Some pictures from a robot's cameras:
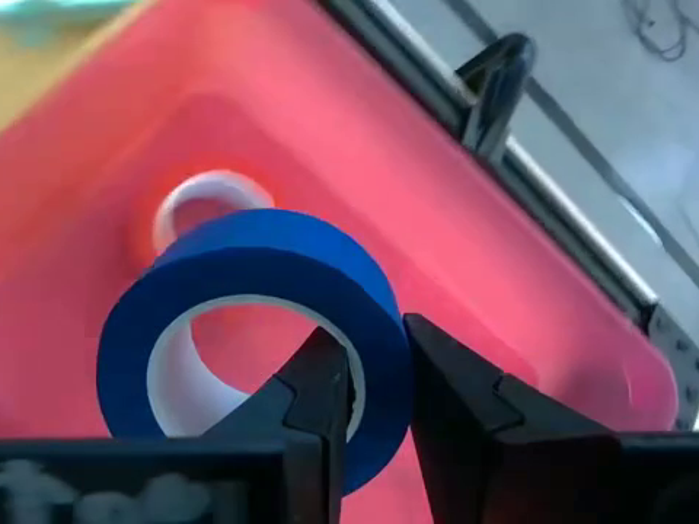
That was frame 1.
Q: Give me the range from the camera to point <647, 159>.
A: It's about 203.0 centimeters away.
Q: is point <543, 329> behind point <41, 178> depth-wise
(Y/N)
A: Y
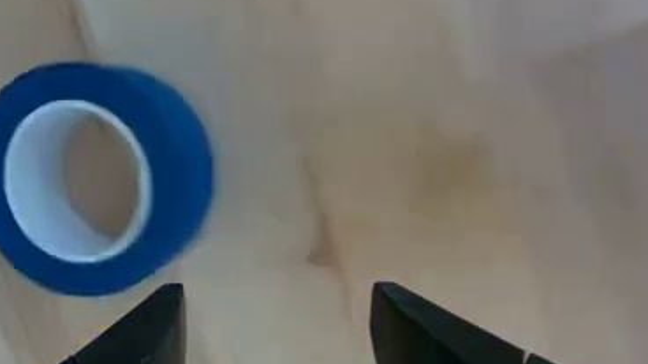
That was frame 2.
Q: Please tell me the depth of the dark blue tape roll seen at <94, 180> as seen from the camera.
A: Looks like 16.4 centimeters.
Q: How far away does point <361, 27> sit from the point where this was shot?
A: 15.1 centimeters or so.
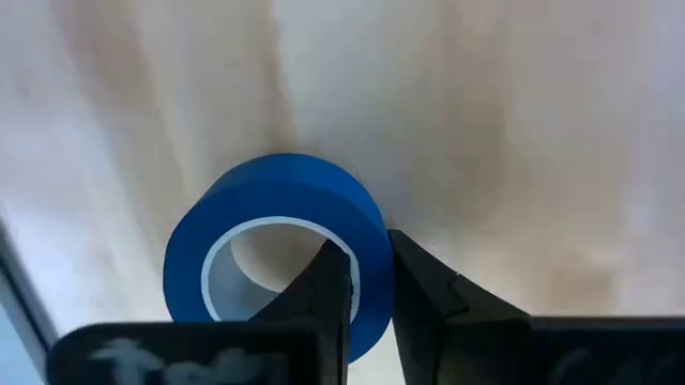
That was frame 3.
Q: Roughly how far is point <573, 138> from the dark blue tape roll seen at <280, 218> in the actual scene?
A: ~7.8 centimeters
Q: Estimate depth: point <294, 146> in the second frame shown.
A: About 15.6 centimeters.
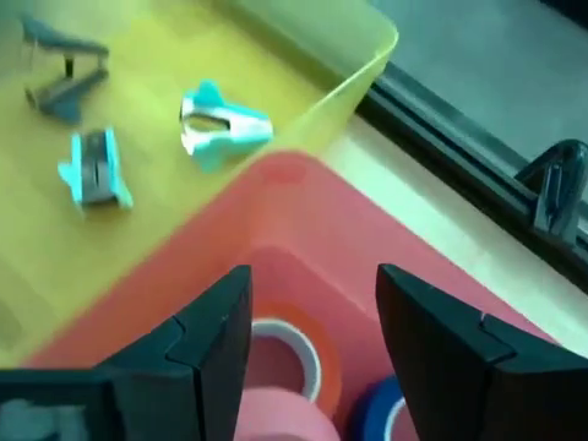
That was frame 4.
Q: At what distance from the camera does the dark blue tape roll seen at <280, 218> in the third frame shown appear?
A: Depth: 8.5 centimeters.
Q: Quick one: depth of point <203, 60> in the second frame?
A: Looks like 15.7 centimeters.
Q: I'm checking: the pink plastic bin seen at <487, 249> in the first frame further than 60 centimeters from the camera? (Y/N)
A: N
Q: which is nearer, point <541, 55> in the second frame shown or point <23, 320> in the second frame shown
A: Point <541, 55> in the second frame shown sits closer.
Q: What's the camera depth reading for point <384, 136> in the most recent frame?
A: Its depth is about 27.3 centimeters.
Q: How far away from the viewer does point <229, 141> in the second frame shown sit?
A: It's 15.8 centimeters away.
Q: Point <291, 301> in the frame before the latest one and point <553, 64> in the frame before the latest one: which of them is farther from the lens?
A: Point <553, 64> in the frame before the latest one is the more distant one.
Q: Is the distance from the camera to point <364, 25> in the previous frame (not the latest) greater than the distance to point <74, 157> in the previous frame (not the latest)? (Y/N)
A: N
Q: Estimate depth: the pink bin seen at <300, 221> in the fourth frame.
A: Close to 22.8 centimeters.
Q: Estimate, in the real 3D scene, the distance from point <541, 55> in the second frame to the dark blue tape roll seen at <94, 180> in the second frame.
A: Approximately 12.4 centimeters.
